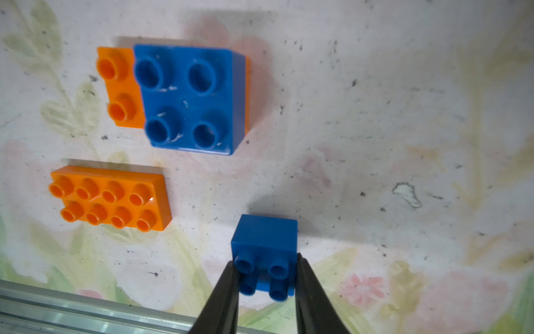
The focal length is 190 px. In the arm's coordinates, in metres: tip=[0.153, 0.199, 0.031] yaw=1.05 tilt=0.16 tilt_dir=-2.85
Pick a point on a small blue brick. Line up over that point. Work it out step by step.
Small blue brick: at (264, 231)
Where the gripper would land: (265, 270)
Gap right in the picture ≈ -0.002 m
Gap up in the picture ≈ 0.017 m
Picture right, in the arm's axes = (cos(yaw), sin(yaw)) = (cos(1.05), sin(1.05)) = (0.498, 0.867)
Picture up, in the arm's axes = (-sin(yaw), cos(yaw)) = (-0.867, 0.498)
Move = gap right × picture right + gap up × picture up = -0.002 × (0.498, 0.867) + 0.017 × (-0.867, 0.498) = (-0.016, 0.007) m
Goal = tip + move = (0.153, 0.199) + (-0.016, 0.007) = (0.137, 0.206) m
Length of the move = √((-0.016)² + 0.007²) = 0.017 m
Lined up already (within 0.02 m)? 0.017 < 0.02, so yes
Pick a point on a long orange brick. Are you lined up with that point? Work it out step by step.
Long orange brick: at (111, 199)
Where the gripper would land: (265, 270)
Gap right in the picture ≈ -0.088 m
Gap up in the picture ≈ 0.025 m
Picture right, in the arm's axes = (cos(yaw), sin(yaw)) = (cos(1.05), sin(1.05)) = (0.498, 0.867)
Picture up, in the arm's axes = (-sin(yaw), cos(yaw)) = (-0.867, 0.498)
Move = gap right × picture right + gap up × picture up = -0.088 × (0.498, 0.867) + 0.025 × (-0.867, 0.498) = (-0.065, -0.064) m
Goal = tip + move = (0.153, 0.199) + (-0.065, -0.064) = (0.088, 0.135) m
Length of the move = √((-0.065)² + (-0.064)²) = 0.091 m
Lined up (within 0.02 m)? 0.091 ≥ 0.02, so no
